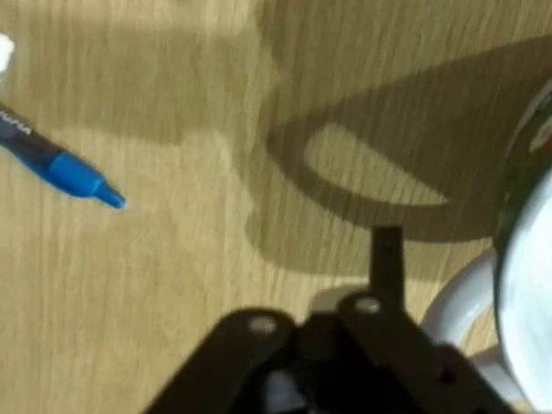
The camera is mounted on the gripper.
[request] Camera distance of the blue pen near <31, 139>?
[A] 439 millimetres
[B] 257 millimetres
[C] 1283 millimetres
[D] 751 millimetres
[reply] [B] 257 millimetres
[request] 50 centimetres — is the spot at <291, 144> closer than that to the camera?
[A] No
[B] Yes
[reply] [B] Yes
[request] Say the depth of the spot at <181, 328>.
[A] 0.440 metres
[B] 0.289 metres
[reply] [B] 0.289 metres
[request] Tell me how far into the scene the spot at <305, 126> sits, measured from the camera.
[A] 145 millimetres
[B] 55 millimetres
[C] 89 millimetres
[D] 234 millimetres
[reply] [D] 234 millimetres
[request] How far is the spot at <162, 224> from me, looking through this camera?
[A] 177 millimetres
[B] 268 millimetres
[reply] [B] 268 millimetres
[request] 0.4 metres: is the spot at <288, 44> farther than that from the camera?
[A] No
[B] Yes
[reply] [A] No
